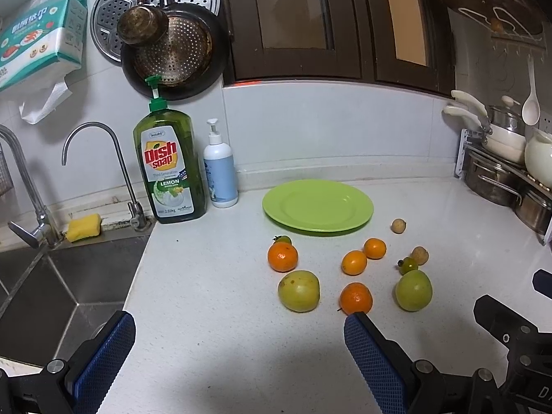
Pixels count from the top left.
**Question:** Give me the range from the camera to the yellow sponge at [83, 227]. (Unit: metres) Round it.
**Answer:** 0.53 m

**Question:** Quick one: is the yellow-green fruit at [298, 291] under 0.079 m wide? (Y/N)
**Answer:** Y

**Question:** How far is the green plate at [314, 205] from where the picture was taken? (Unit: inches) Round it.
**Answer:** 19 in

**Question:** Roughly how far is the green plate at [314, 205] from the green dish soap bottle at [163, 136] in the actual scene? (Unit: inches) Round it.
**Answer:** 13 in

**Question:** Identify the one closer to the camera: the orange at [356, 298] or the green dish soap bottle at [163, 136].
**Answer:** the orange

